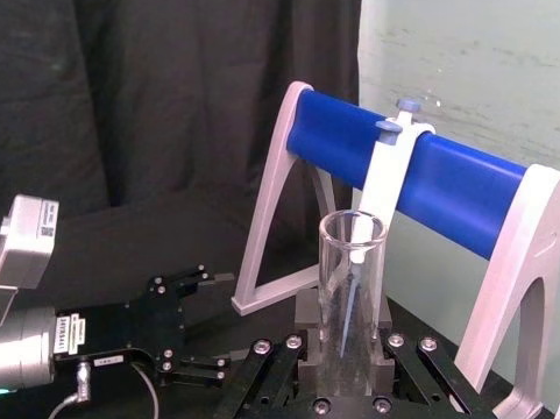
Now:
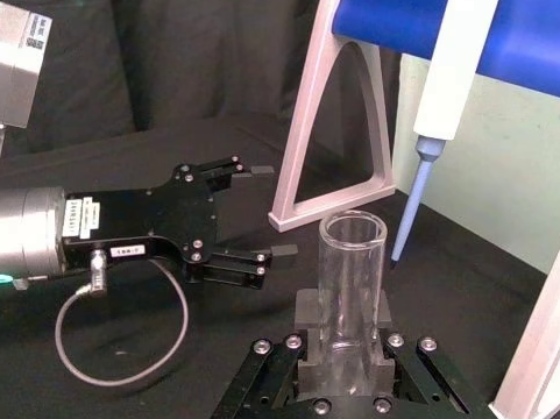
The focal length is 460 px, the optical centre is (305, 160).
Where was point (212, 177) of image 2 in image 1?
[181, 286]
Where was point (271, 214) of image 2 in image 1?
[234, 299]
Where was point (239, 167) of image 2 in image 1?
[204, 275]
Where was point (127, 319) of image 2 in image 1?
[103, 409]
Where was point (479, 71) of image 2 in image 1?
[397, 208]
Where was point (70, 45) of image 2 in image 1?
[52, 134]
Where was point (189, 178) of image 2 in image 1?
[161, 290]
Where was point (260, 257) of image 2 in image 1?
[220, 362]
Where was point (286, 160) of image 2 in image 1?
[248, 251]
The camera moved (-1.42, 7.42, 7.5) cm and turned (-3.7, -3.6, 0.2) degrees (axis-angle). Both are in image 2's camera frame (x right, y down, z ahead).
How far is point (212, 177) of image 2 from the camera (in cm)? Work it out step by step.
Same point in image 1: (181, 286)
Lens distortion: small
Corrected for the turn = (181, 286) rotated by (3.7, 3.6, -0.2) degrees = (214, 253)
Disparity in y = 253 - 177 = 76 px
Pixels from centre = 253 - 160 = 93 px
Depth = (focal length · move down - pixels from centre · move ahead) / disparity = (460 · 7.42 - 93 · 7.5) / 76 = (3413.2 - 697.5) / 76 = 2715.7 / 76 = 35.7 cm
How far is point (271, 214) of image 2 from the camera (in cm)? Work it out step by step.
Same point in image 1: (234, 299)
Lens distortion: small
Corrected for the turn = (234, 299) rotated by (3.7, 3.6, -0.2) degrees = (265, 266)
Disparity in y = 266 - 214 = 52 px
Pixels from centre = 266 - 160 = 106 px
Depth = (focal length · move down - pixels from centre · move ahead) / disparity = (460 · 7.42 - 106 · 7.5) / 52 = (3413.2 - 795) / 52 = 2618.2 / 52 = 50.3 cm
